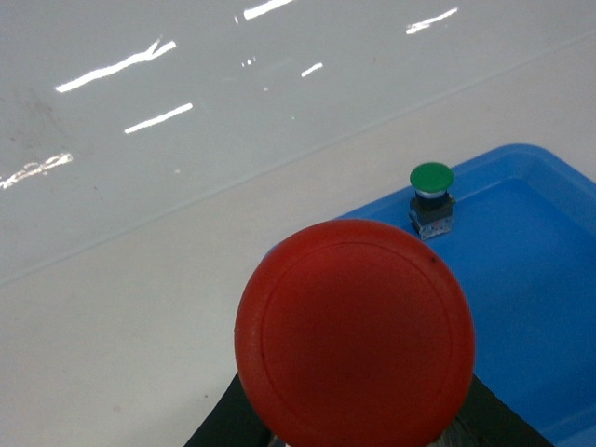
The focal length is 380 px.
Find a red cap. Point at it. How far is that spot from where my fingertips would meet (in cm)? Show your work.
Where the fingertips would meet: at (338, 318), depth ≈ 10.0 cm
Red cap: at (354, 339), depth ≈ 6.0 cm
Ahead = object depth - fingertip depth = 6.0 - 10.0 = -4.0 cm
Right of the fingertips ≈ -0.1 cm
Down from the fingertips ≈ -0.6 cm
Straight-line distance = √(ahead² + right² + down²) = √((-4.0)² + (-0.1)² + (-0.6)²) = 4.0 cm
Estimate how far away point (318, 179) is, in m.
0.496
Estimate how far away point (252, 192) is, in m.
0.511
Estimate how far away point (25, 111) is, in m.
0.448
